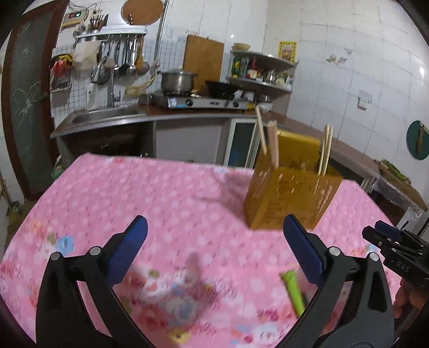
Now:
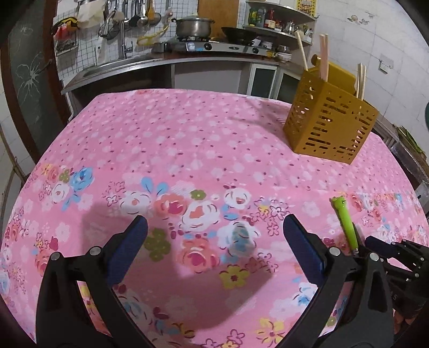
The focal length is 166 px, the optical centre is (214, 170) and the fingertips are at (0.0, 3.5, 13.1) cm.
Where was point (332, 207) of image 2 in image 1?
[281, 280]
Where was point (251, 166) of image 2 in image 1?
[203, 249]
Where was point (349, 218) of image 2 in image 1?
[298, 289]
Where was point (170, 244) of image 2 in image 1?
[132, 308]
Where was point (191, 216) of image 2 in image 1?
[147, 290]
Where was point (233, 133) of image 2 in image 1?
[191, 215]
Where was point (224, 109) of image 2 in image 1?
[188, 186]
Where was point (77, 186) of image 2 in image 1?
[61, 251]
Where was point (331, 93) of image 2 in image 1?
[284, 175]
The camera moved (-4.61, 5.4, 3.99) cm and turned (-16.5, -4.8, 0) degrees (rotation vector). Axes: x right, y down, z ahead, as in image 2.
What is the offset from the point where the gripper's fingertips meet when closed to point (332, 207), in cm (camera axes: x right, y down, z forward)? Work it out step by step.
In image 1: (281, 280)
Lens distortion: too large to triangulate
Depth: about 18.1 cm
Right of the camera: about 16.2 cm
Down from the camera: about 5.0 cm
From the fingertips = (right, down, depth) - fingertips = (16.2, 5.0, 18.1) - (0.0, 3.5, 13.1) = (16.2, 1.5, 5.0) cm
Would closing now pinch that exact spot? no
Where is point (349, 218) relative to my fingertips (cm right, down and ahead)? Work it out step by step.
In image 1: (298, 289)
Lens distortion: too large to triangulate
Depth: about 15.8 cm
Right of the camera: about 18.0 cm
Down from the camera: about 6.4 cm
From the fingertips = (right, down, depth) - fingertips = (18.0, 6.4, 15.8) - (0.0, 3.5, 13.1) = (18.0, 2.9, 2.7) cm
Would closing now pinch that exact spot? no
